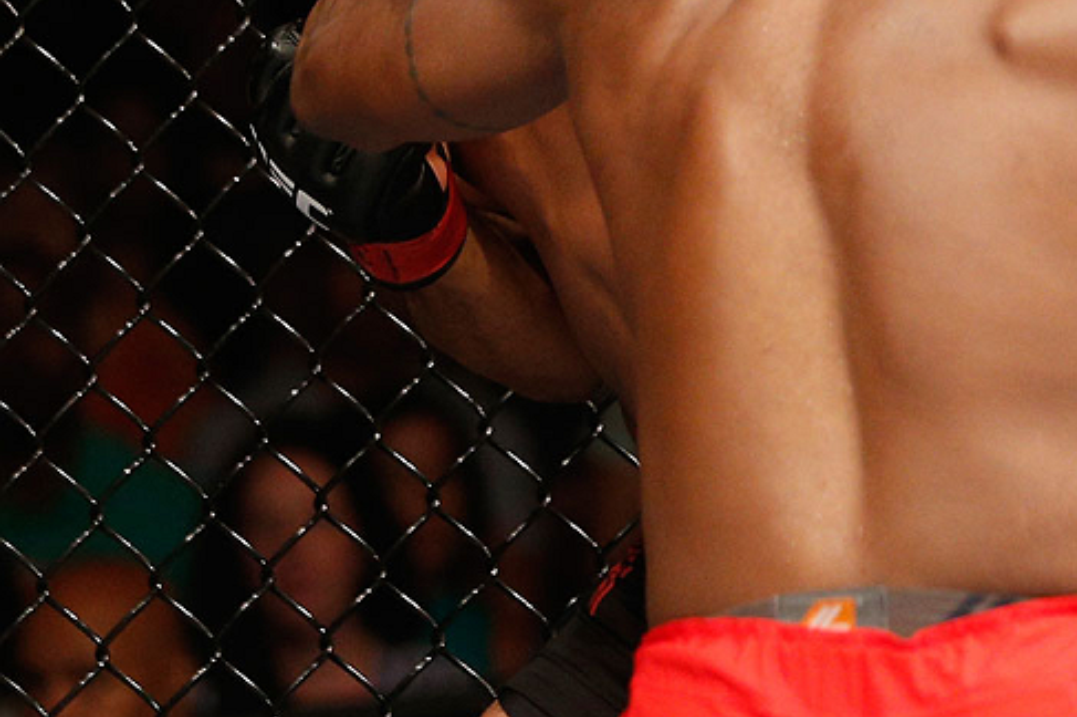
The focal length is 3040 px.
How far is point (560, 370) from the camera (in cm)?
227.4
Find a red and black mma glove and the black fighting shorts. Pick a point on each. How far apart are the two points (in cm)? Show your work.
Red and black mma glove: at (357, 182), depth ~ 212.7 cm
Black fighting shorts: at (584, 680), depth ~ 206.0 cm
Difference in the image plane ~ 37.6 cm
Depth difference = 212.7 - 206.0 = 6.7 cm
Distance = sqrt(difference in the image plane**2 + depth difference**2) = sqrt(37.6**2 + 6.7**2) = 38.2 cm
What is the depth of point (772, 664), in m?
1.52
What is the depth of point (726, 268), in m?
1.56
